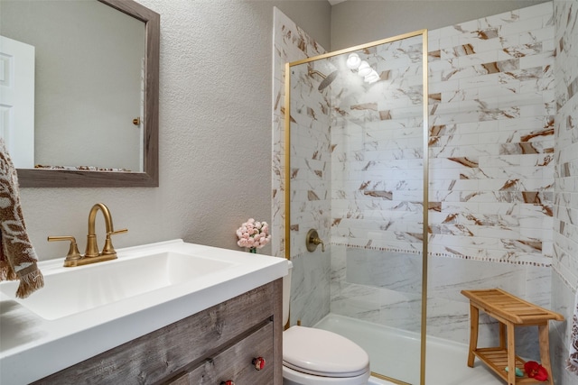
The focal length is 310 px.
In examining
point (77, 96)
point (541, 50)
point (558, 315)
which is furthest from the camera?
point (541, 50)

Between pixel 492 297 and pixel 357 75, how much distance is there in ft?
5.65

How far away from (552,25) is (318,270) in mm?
2303

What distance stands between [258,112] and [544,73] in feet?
6.40

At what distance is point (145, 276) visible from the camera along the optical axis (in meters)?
1.08

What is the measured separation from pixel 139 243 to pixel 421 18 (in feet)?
8.42

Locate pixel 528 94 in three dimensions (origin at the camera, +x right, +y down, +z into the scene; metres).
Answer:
(1.66, -0.68, 2.12)

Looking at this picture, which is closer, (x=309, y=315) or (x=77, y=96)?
(x=77, y=96)

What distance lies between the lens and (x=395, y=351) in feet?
6.34

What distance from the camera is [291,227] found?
6.98 ft

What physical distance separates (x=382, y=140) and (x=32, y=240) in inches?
72.7

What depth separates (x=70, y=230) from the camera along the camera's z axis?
1.01 m

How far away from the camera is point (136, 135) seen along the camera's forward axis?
1.19m

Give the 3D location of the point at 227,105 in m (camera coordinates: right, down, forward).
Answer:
(-0.33, -0.46, 1.60)

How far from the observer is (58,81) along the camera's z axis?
0.99 m

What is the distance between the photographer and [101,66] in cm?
110

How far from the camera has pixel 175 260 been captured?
1140mm

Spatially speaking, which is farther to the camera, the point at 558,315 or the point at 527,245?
the point at 527,245

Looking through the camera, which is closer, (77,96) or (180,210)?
(77,96)

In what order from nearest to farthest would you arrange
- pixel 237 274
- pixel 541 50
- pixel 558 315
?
pixel 237 274 → pixel 558 315 → pixel 541 50

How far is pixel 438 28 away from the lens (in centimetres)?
236

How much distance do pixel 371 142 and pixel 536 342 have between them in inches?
70.2

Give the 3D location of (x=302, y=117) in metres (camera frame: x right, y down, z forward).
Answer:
(0.09, -0.53, 2.18)
